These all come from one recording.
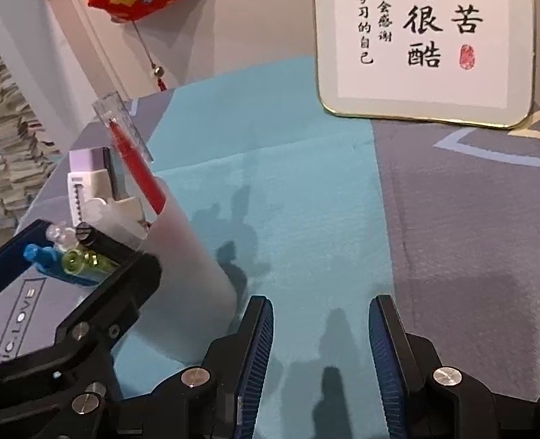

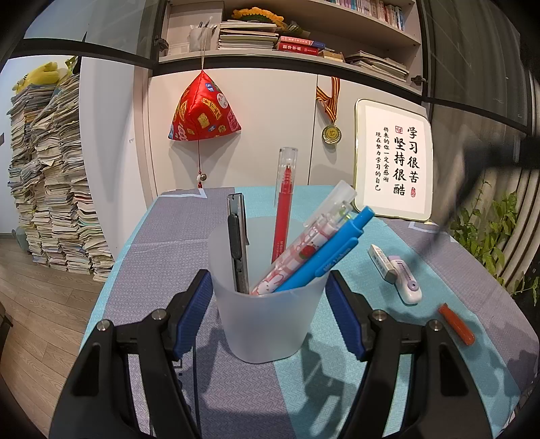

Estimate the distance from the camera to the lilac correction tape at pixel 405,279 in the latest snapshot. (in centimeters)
19.7 centimetres.
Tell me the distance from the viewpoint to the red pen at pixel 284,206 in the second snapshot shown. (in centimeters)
13.3 centimetres.
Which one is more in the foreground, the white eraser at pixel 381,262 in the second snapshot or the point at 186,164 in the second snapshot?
The white eraser at pixel 381,262 in the second snapshot.
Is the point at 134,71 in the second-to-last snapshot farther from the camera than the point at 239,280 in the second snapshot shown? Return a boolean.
True
